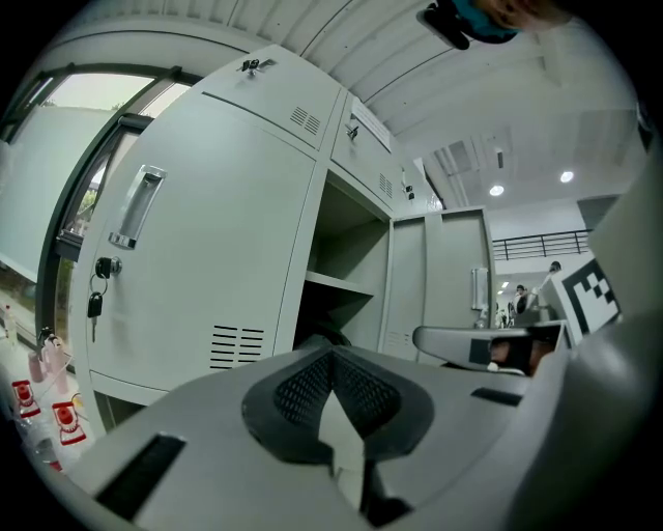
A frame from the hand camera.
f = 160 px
[request] Estimate the camera's range to the shut door at (197, 259). Report lengths in inches. Just the number.
[reply] 6.1
[request] Let me know the depth of point (332, 187). Report lengths in inches. Just the number.
[reply] 14.0
[request] Give me the range from the camera to point (377, 278). Report lengths in inches. Just the number.
[reply] 18.1
[request] So how far away from us is point (368, 270) in this picture in inches? Just the number.
[reply] 19.5
